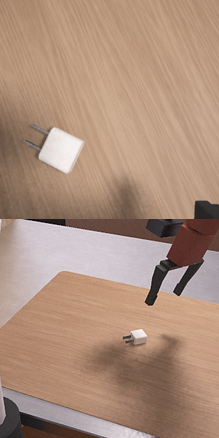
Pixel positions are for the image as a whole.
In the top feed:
### Where's the charger near (59, 149) relative to the claw, left or right?
left

### How much more forward travel do the fingers need to be level with the charger near (59, 149)? Measure in millimetres. Leave out the unit.
79

